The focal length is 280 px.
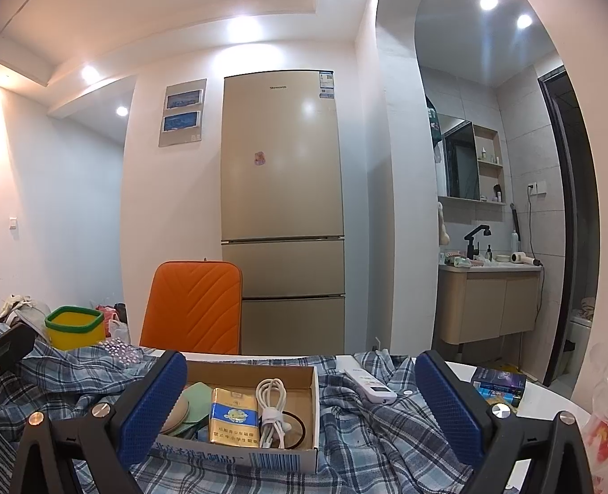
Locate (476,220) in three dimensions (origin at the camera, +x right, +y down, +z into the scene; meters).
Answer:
(1.218, -0.214, 1.657)

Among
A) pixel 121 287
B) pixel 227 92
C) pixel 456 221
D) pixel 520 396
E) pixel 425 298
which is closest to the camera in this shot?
pixel 520 396

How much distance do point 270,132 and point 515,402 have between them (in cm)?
121.4

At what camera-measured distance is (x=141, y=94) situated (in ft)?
5.24

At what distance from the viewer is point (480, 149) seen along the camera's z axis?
160.2 cm

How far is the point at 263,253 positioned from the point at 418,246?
715mm

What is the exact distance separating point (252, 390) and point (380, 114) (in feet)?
4.62

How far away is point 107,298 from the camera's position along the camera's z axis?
2736 mm

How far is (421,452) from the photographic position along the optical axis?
7.76 inches

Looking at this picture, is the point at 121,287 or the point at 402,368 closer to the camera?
the point at 402,368

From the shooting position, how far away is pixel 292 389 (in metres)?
0.38

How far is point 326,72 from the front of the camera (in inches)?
44.25

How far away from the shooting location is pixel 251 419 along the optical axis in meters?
0.25

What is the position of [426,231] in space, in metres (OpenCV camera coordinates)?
(0.585, -0.085, 1.221)

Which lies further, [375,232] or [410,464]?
[375,232]

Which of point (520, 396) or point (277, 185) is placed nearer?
point (520, 396)

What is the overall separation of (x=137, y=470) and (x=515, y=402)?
0.49m

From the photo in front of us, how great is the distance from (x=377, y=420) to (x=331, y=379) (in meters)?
0.13

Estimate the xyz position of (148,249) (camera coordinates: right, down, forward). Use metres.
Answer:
(-1.040, 0.000, 1.629)

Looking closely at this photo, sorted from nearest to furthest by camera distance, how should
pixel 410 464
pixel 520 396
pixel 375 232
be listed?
pixel 410 464, pixel 520 396, pixel 375 232

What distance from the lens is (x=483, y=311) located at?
48.02 inches

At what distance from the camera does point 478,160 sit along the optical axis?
1590mm

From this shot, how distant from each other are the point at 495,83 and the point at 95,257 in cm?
443.9
